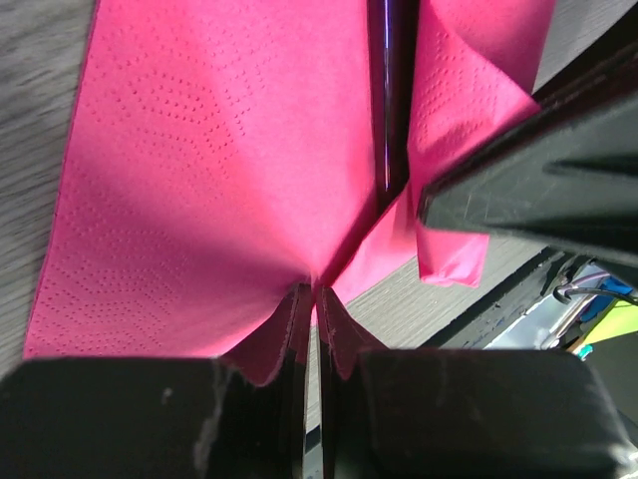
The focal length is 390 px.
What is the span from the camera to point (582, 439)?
29 millimetres

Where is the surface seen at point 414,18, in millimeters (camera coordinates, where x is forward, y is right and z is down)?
(103, 25, -59)

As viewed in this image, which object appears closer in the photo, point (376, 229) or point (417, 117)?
point (417, 117)

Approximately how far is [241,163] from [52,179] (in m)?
0.041

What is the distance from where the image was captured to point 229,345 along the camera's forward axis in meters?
0.145

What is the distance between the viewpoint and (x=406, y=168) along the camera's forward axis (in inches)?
5.61

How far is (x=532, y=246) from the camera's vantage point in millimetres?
321

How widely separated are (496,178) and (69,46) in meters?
0.099

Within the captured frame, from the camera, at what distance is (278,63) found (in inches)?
3.47

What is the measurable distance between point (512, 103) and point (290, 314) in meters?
0.079

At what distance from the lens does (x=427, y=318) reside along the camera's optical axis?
0.271 meters

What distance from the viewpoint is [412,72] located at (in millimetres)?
115

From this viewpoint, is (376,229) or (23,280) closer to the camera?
(23,280)

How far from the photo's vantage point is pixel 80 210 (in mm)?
82

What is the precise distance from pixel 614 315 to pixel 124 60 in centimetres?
103.7

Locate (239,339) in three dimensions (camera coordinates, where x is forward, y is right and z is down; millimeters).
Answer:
(146, -30, 37)

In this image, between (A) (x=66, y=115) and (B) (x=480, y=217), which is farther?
(B) (x=480, y=217)

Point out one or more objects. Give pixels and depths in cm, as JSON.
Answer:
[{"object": "paper napkin", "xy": [219, 150], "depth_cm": 9.2}, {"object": "utensils", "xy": [389, 80], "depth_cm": 11.1}]
